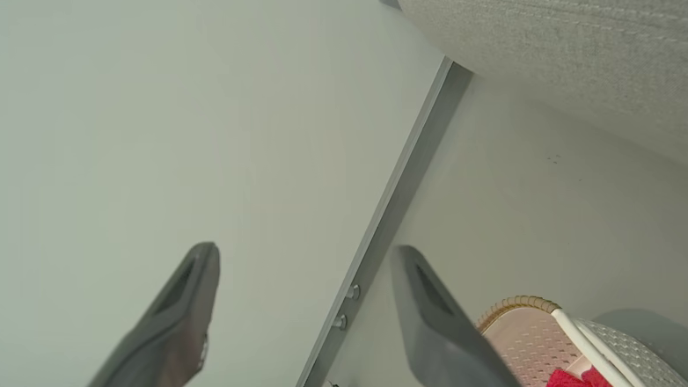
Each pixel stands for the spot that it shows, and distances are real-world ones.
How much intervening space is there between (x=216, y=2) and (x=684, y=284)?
25.98 inches

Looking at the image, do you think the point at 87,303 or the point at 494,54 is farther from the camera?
the point at 87,303

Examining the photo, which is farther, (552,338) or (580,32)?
(552,338)

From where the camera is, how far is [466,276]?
2.344 feet

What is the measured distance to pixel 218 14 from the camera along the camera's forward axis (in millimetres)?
638

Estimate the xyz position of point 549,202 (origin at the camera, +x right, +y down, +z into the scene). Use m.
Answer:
(0.269, 0.014, 0.607)

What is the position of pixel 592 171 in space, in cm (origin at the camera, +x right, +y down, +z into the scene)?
(29.9, -2.5, 56.4)

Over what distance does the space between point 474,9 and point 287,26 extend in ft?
1.409

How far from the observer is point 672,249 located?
1.520 ft

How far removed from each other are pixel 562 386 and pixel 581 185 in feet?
0.796

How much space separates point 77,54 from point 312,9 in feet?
1.174

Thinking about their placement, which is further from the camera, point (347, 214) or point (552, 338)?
point (347, 214)

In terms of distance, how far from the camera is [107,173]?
680mm

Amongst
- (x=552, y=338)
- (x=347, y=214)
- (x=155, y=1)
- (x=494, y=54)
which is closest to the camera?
(x=494, y=54)

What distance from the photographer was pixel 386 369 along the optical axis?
0.840 meters

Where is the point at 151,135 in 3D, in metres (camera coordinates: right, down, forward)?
(-0.313, -0.096, 0.677)

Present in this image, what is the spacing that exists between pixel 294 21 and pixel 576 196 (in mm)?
464

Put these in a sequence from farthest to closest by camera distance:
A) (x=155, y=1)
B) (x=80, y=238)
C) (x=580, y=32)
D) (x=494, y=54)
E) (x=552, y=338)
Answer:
(x=80, y=238), (x=155, y=1), (x=552, y=338), (x=494, y=54), (x=580, y=32)

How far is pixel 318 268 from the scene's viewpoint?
0.887m

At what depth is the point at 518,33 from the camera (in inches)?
10.88

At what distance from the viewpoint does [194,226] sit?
0.764 m

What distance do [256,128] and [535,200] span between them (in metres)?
0.437

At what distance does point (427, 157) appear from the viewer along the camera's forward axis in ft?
2.890
